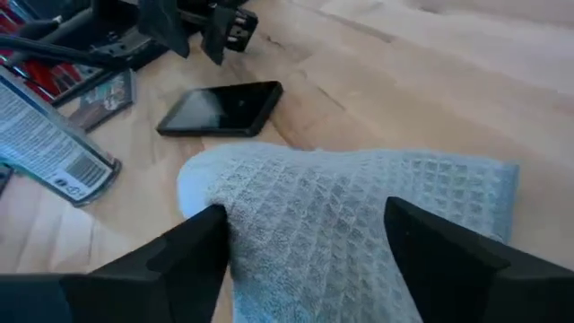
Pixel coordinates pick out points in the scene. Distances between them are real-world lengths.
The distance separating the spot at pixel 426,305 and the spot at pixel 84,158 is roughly 13in.
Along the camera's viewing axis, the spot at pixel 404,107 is 9in out.
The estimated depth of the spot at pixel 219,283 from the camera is 3in.
